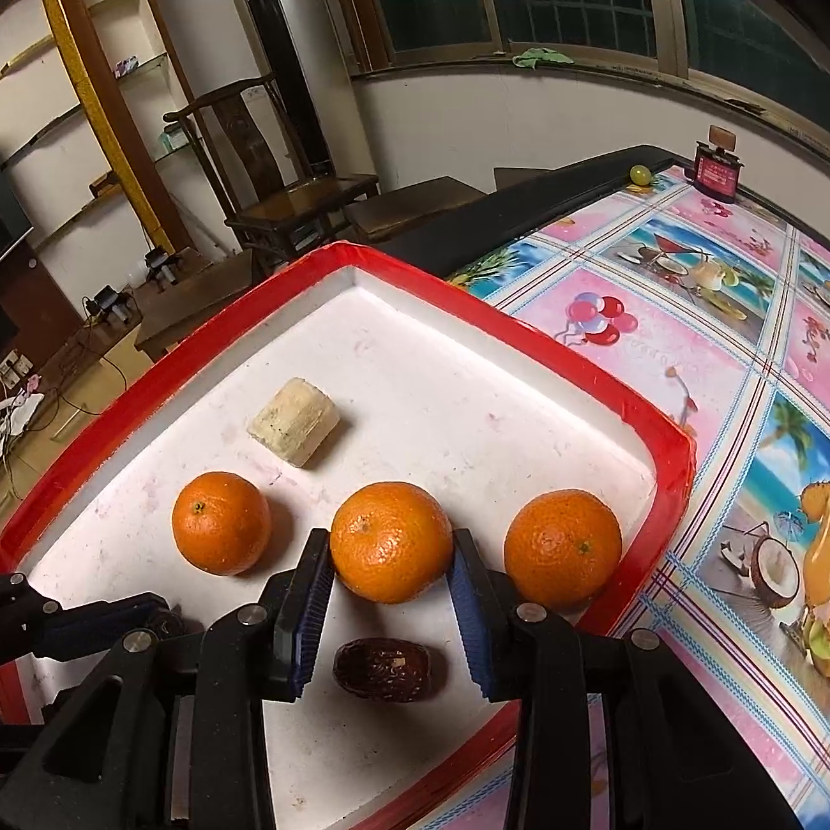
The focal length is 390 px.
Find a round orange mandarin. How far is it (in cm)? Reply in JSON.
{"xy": [391, 541], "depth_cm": 10.0}
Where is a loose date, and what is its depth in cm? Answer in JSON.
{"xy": [390, 669], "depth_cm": 9.7}
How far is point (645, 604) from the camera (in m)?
0.108
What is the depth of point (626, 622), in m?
0.106
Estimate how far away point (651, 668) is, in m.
0.055
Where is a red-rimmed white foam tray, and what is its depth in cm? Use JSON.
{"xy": [658, 441], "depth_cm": 11.8}
